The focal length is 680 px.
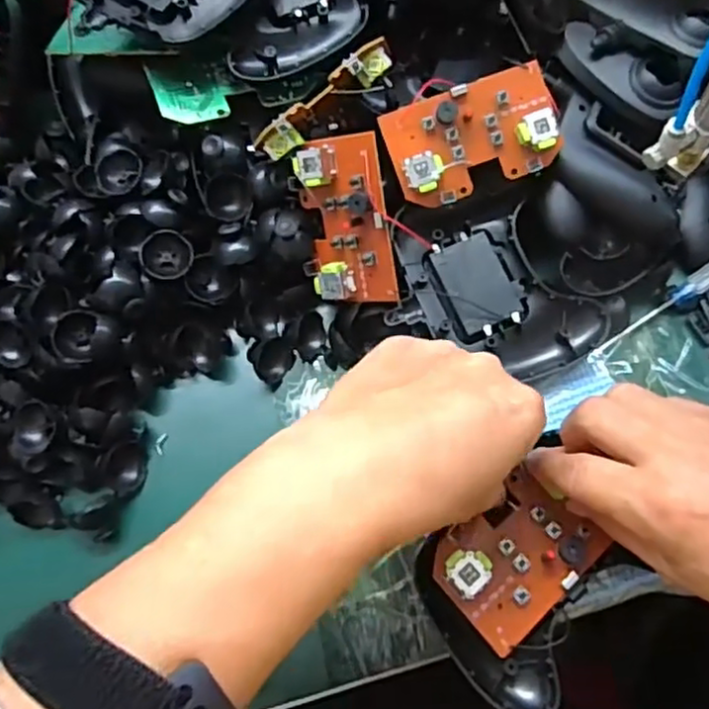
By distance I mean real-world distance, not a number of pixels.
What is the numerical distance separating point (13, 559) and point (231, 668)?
0.804 ft

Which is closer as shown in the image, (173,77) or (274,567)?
(274,567)

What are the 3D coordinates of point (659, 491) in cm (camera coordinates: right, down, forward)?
(11.7, 5.1, 25.5)

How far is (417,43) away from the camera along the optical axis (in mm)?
385

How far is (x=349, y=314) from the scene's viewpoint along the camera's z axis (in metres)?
0.386

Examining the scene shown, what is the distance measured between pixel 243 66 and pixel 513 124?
15.5 cm

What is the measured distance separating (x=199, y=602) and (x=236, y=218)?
23.1 centimetres

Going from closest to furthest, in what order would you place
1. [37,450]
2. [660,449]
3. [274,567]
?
[274,567] → [660,449] → [37,450]

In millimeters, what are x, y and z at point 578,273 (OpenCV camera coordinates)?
(130, -48, 377)

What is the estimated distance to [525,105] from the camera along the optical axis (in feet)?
1.149

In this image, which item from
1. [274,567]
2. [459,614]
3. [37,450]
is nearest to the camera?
[274,567]

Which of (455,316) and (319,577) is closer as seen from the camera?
(319,577)

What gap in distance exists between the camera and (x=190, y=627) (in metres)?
0.211

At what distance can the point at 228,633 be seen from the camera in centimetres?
21.2

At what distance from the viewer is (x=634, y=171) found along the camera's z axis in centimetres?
35.5

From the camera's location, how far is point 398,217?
37.2 centimetres

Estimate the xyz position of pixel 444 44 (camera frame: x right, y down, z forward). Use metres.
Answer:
(0.055, -0.187, 0.390)

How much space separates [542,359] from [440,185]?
0.362 ft

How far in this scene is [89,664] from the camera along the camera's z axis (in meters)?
0.205

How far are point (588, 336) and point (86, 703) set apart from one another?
0.911 feet

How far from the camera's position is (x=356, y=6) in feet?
1.280

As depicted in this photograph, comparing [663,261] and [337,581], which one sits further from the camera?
[663,261]

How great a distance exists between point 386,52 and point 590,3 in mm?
124
